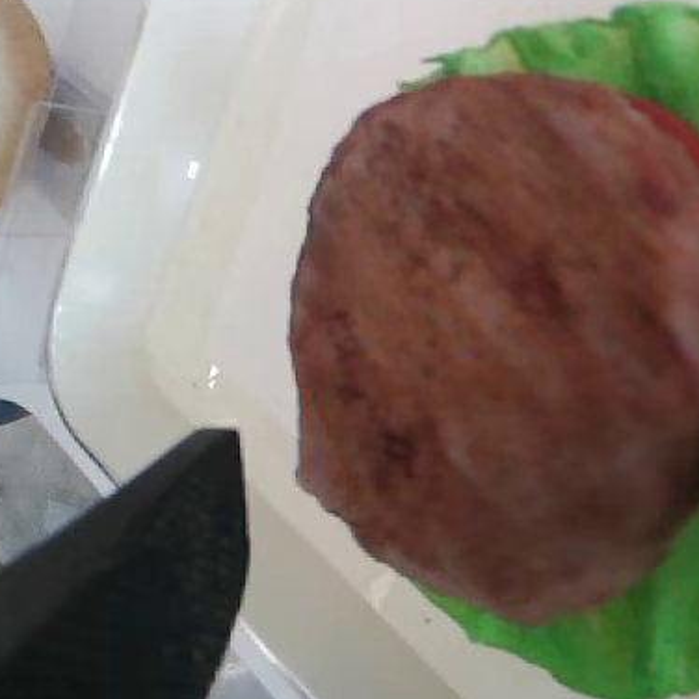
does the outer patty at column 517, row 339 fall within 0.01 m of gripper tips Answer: No.
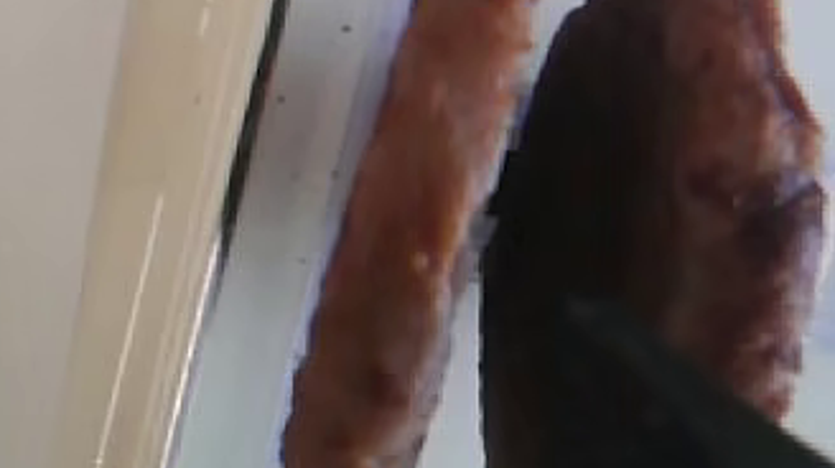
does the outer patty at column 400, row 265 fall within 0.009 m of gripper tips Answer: No.
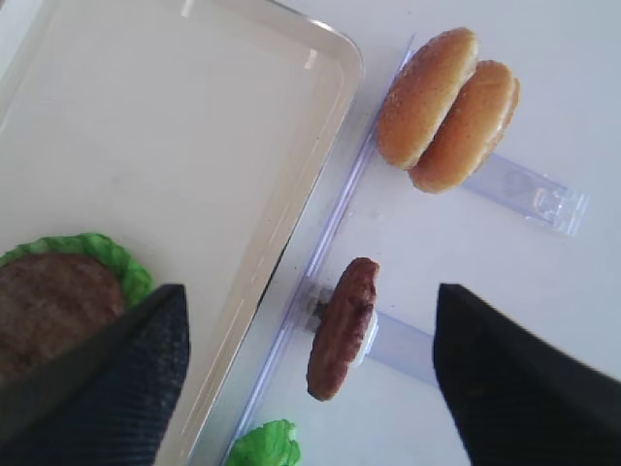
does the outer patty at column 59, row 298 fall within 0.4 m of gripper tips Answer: Yes.
